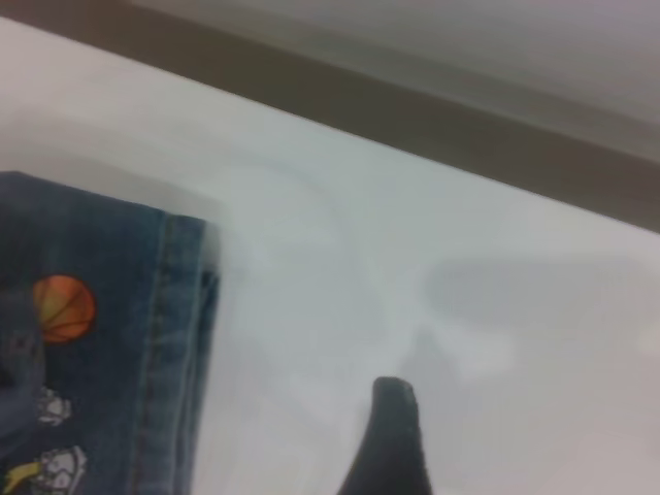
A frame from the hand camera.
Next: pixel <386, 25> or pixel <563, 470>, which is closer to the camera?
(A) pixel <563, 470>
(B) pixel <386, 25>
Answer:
A
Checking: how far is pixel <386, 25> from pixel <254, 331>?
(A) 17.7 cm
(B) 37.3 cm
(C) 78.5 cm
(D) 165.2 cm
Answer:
A
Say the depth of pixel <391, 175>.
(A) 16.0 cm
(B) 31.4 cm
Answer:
B
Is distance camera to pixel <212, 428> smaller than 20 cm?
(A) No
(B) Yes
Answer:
A
